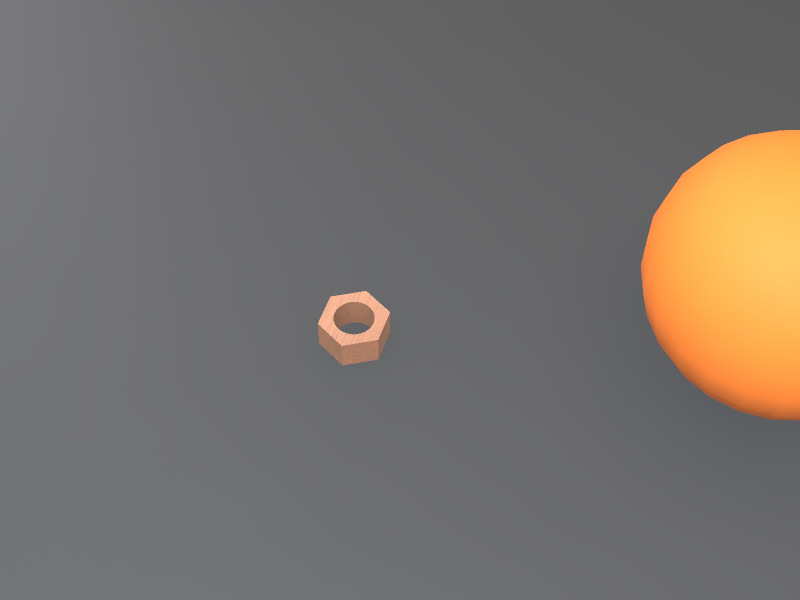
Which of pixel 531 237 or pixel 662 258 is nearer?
pixel 662 258

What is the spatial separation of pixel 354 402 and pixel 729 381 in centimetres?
10.8

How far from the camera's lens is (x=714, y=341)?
0.33 metres

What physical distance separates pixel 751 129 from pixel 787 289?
145 millimetres

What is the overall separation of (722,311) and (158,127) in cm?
21.7

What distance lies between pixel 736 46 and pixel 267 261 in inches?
7.94

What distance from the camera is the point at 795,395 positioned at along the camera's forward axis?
0.33m

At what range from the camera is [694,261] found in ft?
1.08

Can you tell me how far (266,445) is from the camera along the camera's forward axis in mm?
360

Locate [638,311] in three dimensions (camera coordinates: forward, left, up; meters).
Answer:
(0.392, -0.075, -0.004)

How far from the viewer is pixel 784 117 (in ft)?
1.47

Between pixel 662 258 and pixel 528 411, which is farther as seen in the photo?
pixel 528 411

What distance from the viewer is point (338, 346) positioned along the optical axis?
372 millimetres

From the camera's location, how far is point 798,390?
326 millimetres

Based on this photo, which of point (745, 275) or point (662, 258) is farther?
point (662, 258)

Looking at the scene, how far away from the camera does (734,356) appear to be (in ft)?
1.07

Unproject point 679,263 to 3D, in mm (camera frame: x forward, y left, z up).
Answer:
(332, -74, 10)

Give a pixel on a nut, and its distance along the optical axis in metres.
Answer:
(351, 313), 0.385 metres
